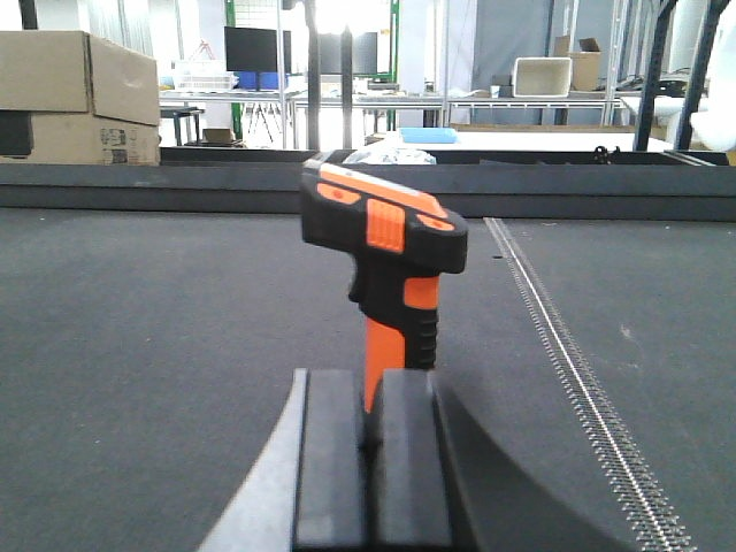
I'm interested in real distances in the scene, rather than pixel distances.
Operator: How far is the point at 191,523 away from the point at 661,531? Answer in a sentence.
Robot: The vector from the point at 191,523 to the point at 661,531 has a length of 25.8 centimeters.
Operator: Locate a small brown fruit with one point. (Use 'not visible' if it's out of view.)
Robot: not visible
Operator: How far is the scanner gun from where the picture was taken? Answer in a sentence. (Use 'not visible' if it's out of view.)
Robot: The depth of the scanner gun is 30.8 centimeters.
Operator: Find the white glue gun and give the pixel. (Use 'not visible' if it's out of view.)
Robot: not visible
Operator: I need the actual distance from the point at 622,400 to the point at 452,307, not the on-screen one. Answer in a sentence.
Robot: The actual distance between the point at 622,400 and the point at 452,307 is close to 19.9 centimeters.
